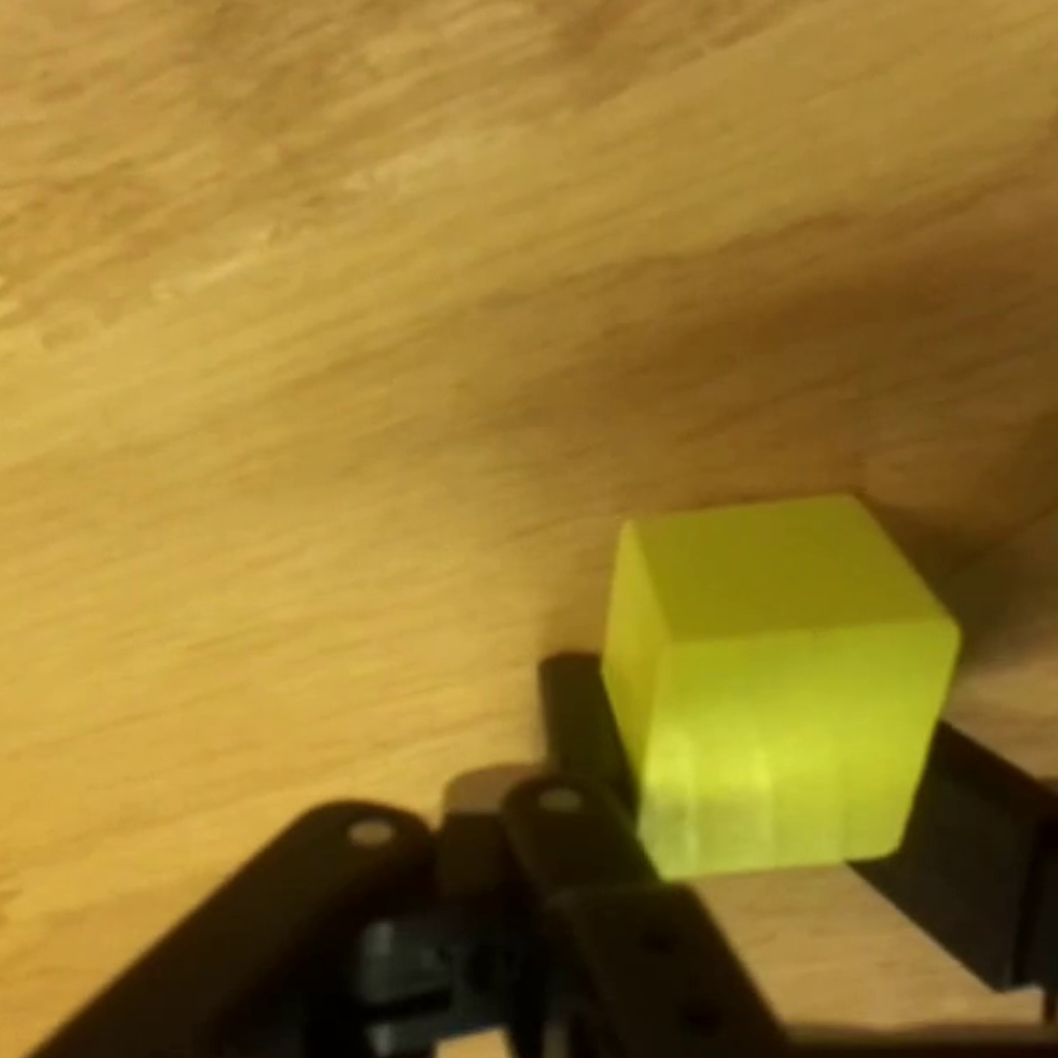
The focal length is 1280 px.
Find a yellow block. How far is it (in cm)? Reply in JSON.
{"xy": [784, 685], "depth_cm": 13.0}
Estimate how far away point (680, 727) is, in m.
0.132
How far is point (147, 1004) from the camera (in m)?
0.095
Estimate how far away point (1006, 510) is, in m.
0.152
